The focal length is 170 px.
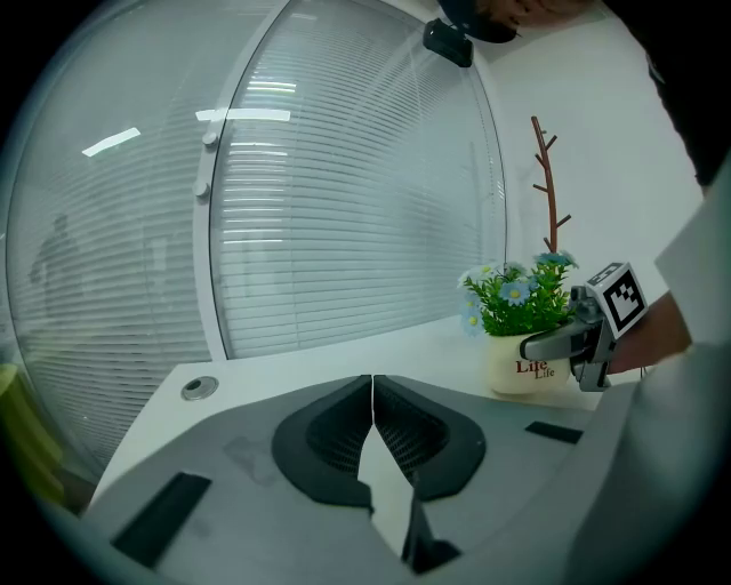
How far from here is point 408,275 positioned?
443 millimetres

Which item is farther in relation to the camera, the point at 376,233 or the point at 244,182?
the point at 376,233

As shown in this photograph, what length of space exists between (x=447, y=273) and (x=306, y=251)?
41.8cm

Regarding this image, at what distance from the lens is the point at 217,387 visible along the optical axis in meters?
0.230

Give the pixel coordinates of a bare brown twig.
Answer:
[549, 184]

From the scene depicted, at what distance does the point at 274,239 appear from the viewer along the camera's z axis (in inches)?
11.30

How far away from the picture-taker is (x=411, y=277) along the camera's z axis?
45.0 centimetres

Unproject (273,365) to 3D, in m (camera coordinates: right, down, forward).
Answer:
(-0.186, 0.148, 0.306)

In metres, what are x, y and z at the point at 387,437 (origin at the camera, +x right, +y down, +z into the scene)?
(0.013, 0.088, 0.086)

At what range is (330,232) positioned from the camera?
1.092 ft

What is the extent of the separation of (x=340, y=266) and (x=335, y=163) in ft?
0.716

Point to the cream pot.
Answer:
[520,369]

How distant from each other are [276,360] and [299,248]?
0.231 m

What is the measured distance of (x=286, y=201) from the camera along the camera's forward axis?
0.927 feet

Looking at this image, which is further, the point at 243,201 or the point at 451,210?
the point at 451,210

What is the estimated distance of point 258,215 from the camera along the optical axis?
0.265 m

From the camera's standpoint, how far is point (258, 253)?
27.8 centimetres

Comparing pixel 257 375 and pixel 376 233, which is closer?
pixel 257 375

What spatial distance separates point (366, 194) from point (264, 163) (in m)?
0.214
